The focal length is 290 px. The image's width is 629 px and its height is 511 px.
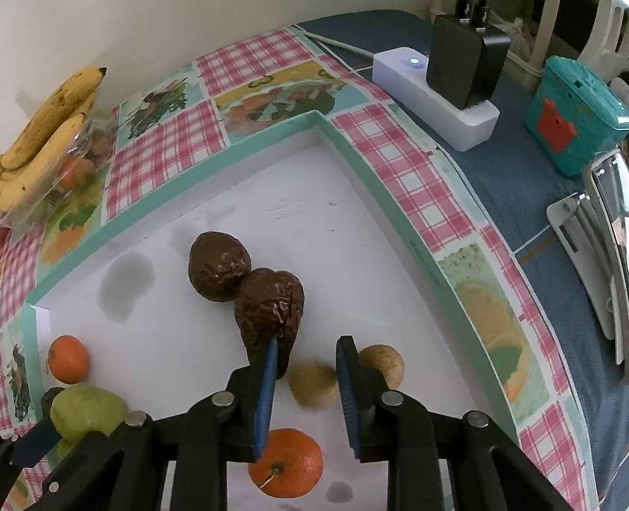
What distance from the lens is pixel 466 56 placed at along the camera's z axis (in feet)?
0.43

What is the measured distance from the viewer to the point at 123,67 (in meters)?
0.26

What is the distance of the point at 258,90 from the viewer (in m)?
0.24

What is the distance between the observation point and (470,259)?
15.5 cm

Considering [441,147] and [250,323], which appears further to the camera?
[441,147]

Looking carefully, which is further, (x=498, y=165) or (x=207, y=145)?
(x=207, y=145)

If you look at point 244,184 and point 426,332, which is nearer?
point 426,332

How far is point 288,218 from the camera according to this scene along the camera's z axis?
173 mm

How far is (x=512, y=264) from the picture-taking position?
15.1 cm

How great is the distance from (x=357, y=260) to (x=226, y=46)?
349 millimetres

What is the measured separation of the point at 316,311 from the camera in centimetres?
15.1

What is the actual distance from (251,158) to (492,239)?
16.4 cm

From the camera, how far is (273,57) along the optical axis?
269mm

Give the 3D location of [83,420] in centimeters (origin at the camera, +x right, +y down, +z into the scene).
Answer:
(-12.6, 8.8, 9.8)

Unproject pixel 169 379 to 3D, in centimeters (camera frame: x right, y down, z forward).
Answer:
(-8.6, 7.3, 14.5)

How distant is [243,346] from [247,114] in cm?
18.6

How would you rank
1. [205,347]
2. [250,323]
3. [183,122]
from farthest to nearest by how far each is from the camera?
[183,122], [205,347], [250,323]

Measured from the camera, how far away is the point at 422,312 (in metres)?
0.14

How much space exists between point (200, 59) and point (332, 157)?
0.901 ft

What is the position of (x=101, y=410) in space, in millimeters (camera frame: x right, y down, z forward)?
(-120, 86, 111)

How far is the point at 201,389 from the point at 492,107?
0.925 ft

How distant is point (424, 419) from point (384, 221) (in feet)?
0.37

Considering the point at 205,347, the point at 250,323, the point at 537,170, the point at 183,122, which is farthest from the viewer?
the point at 183,122
